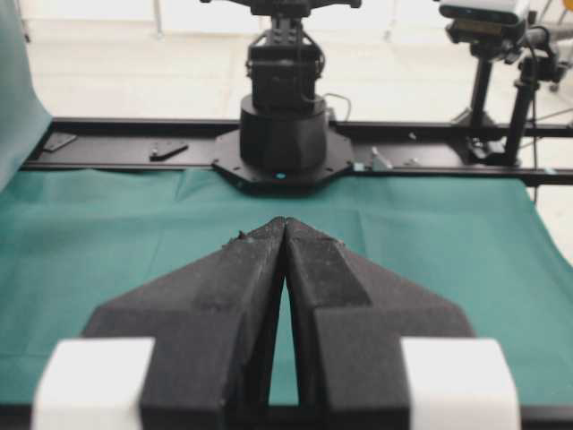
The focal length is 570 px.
Which has the lower depth value, the surface at [302, 74] or the surface at [548, 309]? -> surface at [548, 309]
Find out if the surface at [196, 389] is farther than 0.12 m from the camera
Yes or no? -> No.
Estimate the distance from the camera to the surface at [21, 116]. Use metres. Number only. -> 0.681
